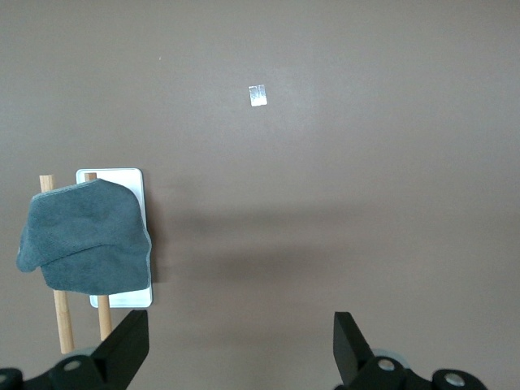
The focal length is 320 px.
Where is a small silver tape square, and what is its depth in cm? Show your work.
Pixel: (258, 95)
Edges: (256, 86), (259, 106)
Span in pixels = √((259 − 256)² + (106 − 86)²) = 20 px
Real span ≈ 3.1 cm
Depth = focal length × real span / span in pixels = 320 × 3.1 / 20 = 49.6 cm
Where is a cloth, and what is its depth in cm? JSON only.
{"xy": [85, 239], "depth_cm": 39.8}
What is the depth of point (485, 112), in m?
0.489
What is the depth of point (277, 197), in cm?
51.7
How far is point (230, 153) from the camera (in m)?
0.506
